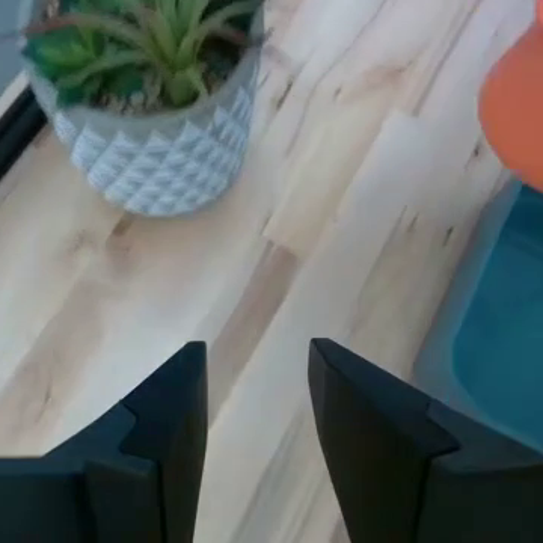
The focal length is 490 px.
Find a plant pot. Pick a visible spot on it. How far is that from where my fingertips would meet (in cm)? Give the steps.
Where the fingertips would meet: pixel (257, 361), depth ~ 11.0 cm
Plant pot: pixel (159, 160), depth ~ 27.6 cm
Forward = object depth - fingertip depth = 27.6 - 11.0 = 16.6 cm
Right of the fingertips ~ -4.0 cm
Down from the fingertips ~ -8.4 cm
Straight-line distance = sqrt(forward**2 + right**2 + down**2) = sqrt(16.6**2 + (-4.0)**2 + (-8.4)**2) = 19.0 cm
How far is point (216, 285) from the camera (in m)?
0.352
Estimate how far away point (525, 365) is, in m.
0.336
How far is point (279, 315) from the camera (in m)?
0.347
